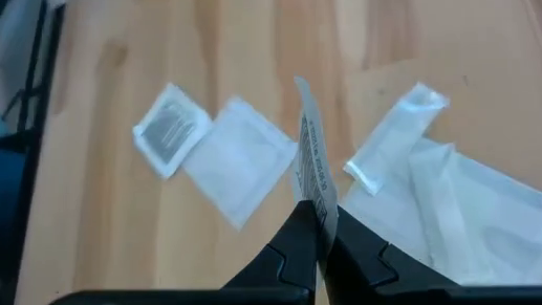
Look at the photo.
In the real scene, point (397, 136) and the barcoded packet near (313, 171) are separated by 8 cm, point to point.
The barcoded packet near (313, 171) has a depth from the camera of 10 cm.
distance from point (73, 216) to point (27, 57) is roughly 19 cm
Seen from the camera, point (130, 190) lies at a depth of 25 cm.
